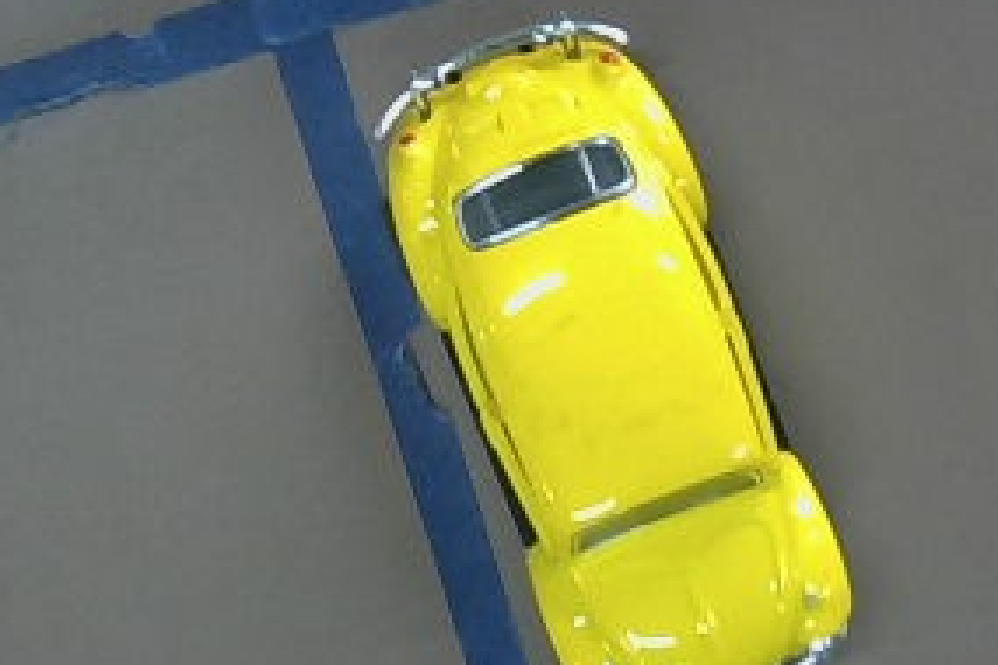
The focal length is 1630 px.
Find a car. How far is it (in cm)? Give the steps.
Pixel: (544, 187)
Opposite edges: (481, 424), (739, 325)
Size in pixels = sqrt((739 - 481)^2 + (424 - 325)^2) = 276 px
Real size: about 4.1 cm
Depth = focal length * real size / size in pixels = 1630 * 4.1 / 276 = 24.2 cm
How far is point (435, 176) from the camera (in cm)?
24.8
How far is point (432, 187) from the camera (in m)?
0.249
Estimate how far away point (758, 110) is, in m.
0.266
